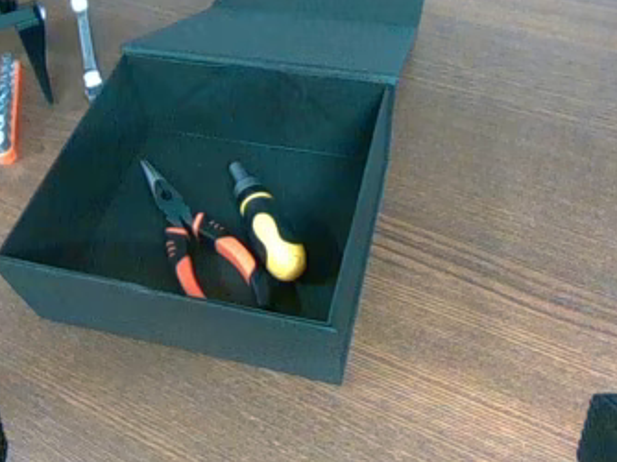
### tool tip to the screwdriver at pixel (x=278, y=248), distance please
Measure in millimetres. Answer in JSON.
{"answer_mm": 292}

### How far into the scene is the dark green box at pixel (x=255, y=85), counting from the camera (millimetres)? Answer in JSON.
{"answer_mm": 429}

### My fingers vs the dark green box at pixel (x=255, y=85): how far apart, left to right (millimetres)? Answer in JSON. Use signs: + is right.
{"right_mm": -27}

